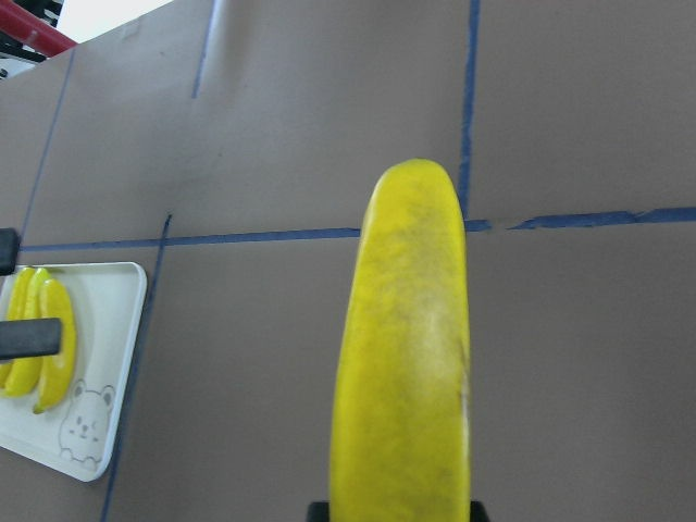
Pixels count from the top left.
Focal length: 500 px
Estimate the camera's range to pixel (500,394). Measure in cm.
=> I'd estimate 37 cm.
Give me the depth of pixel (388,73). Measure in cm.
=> The camera is 51 cm from pixel (388,73).
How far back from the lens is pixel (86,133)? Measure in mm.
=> 839 mm, roughly.
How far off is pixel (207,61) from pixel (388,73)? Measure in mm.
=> About 313 mm apart.
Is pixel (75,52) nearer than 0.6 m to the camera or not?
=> No
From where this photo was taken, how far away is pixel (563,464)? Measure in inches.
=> 13 in, roughly.
